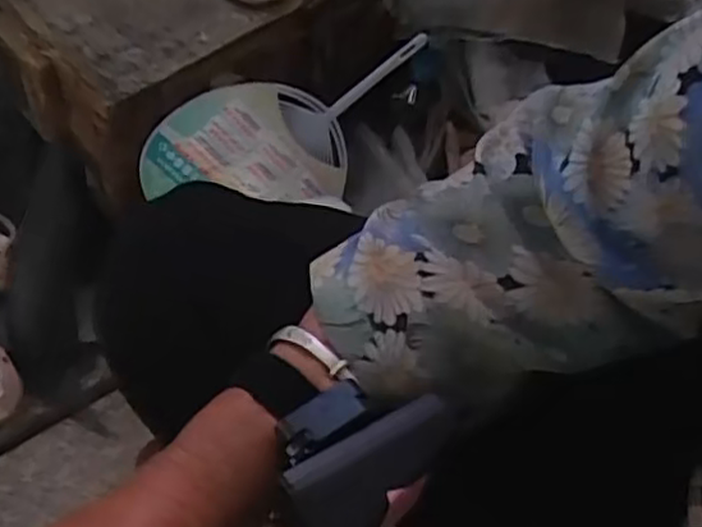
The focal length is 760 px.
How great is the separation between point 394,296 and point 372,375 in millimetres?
34

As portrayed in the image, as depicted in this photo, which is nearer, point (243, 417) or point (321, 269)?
point (243, 417)

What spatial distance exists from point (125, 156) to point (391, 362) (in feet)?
1.471

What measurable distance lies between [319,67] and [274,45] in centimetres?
5.5

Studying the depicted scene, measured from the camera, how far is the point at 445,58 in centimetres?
75.8

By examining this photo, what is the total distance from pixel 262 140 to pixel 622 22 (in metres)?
0.334

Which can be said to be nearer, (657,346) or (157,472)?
(157,472)

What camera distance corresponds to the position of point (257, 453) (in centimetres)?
28.0

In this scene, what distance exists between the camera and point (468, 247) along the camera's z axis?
321 mm

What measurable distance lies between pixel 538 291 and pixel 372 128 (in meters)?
0.487

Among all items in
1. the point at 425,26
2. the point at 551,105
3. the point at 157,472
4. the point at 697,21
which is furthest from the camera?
the point at 425,26

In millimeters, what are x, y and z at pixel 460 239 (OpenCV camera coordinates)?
(44, -10, 321)

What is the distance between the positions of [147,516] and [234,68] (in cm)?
48.0

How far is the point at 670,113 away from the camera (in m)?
0.284

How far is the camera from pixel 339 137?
2.464 ft

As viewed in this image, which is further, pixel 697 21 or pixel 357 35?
pixel 357 35

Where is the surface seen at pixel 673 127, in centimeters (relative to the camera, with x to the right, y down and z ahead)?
(11.2, -4.8, 28.4)

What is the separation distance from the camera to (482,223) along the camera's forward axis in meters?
0.319

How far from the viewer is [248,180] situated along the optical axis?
0.739 metres

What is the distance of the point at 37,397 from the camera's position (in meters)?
0.719

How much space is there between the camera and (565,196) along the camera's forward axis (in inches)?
12.07

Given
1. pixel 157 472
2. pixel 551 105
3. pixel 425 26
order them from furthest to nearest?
pixel 425 26 → pixel 551 105 → pixel 157 472

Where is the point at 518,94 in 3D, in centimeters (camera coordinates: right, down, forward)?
(16.1, -16.5, 76.2)
